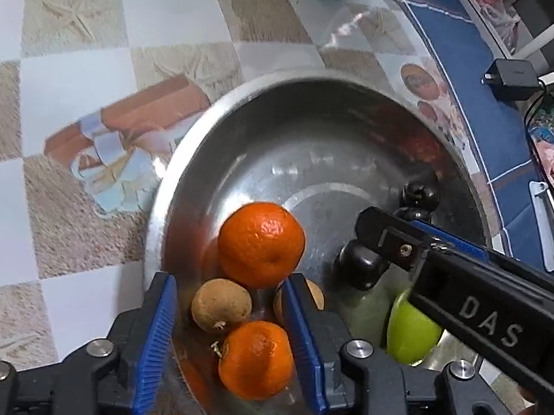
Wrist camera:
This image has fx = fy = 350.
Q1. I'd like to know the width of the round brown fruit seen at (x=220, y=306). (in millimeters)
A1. 27

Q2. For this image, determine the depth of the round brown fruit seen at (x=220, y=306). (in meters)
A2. 0.144

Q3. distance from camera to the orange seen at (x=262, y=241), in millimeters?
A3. 146

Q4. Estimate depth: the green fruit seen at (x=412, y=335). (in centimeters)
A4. 16.3

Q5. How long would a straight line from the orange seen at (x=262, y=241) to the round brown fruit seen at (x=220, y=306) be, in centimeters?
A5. 3.3

